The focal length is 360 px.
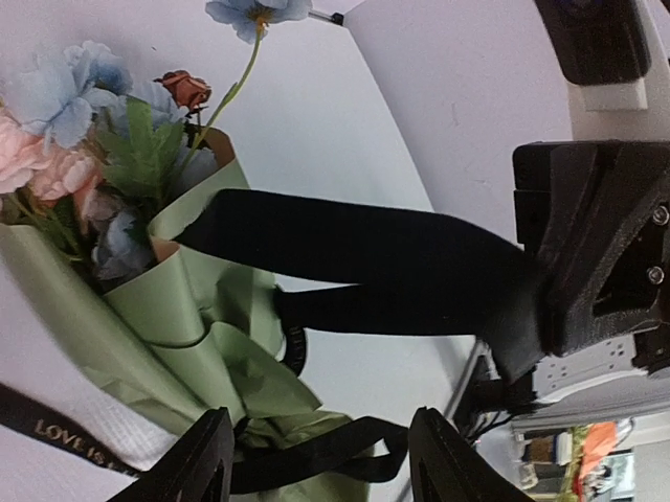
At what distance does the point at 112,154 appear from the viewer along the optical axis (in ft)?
0.579

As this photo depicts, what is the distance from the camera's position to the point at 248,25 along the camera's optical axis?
0.170 m

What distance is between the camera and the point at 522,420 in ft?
2.450

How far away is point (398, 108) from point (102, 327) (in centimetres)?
66.4

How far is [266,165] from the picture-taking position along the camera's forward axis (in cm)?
37.1

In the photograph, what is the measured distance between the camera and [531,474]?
2.450 ft

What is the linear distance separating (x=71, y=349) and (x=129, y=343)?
36 millimetres

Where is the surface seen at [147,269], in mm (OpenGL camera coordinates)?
(-101, -14, -184)

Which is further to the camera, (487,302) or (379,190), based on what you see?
(379,190)

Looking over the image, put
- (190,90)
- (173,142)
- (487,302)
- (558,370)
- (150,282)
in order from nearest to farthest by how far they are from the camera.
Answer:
(487,302) < (150,282) < (173,142) < (190,90) < (558,370)

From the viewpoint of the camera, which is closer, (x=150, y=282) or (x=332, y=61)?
(x=150, y=282)

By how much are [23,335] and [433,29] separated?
74.2 cm

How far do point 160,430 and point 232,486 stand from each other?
2.75 inches

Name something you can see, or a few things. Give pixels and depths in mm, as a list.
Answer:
- olive-green paper [157, 314]: 173 mm
- flowers [73, 157]: 167 mm

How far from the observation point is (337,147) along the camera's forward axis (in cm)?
48.3

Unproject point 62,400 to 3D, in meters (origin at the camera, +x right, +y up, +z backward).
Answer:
(-0.171, -0.101, -0.172)

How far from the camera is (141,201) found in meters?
0.190

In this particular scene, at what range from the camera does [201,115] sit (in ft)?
1.053
